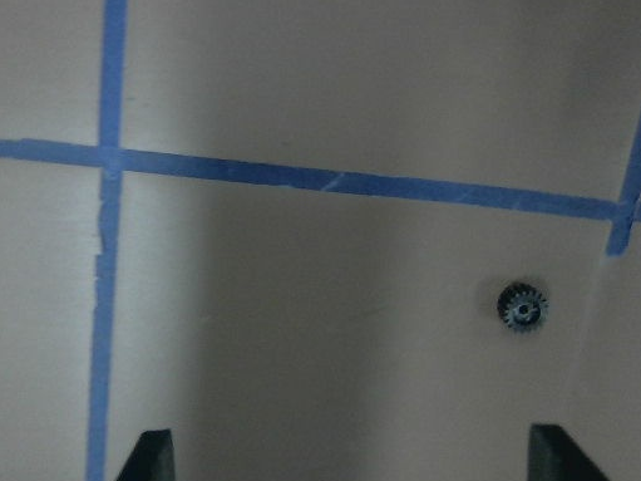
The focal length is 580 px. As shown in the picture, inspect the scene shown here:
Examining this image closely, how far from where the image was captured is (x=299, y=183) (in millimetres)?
278

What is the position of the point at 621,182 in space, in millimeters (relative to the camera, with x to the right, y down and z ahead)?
(148, -28, 290)

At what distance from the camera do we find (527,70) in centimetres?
27.1

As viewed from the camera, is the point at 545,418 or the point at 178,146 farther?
the point at 545,418

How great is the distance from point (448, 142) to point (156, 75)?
5.50 inches

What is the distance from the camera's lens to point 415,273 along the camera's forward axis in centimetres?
29.3

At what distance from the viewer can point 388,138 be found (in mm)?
275

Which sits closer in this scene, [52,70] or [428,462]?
[52,70]

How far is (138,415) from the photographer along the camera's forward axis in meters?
0.304

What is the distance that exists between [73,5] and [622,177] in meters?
0.270

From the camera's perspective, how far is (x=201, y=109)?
0.878 feet

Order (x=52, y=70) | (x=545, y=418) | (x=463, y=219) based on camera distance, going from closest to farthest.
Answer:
(x=52, y=70), (x=463, y=219), (x=545, y=418)

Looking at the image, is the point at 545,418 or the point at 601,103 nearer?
the point at 601,103

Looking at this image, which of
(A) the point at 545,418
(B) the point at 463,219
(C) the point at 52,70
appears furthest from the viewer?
(A) the point at 545,418

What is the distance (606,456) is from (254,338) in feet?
0.670

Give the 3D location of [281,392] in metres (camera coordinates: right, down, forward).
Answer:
(-0.020, 0.079, 0.305)

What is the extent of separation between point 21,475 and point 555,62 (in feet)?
1.121

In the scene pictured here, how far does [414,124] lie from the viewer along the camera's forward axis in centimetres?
27.4

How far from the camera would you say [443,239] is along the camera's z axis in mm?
290

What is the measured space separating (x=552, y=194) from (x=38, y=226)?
250 millimetres

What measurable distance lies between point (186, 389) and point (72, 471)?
0.078 metres

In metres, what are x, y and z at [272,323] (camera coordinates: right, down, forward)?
(-0.024, 0.042, 0.296)

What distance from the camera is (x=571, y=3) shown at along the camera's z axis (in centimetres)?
26.5
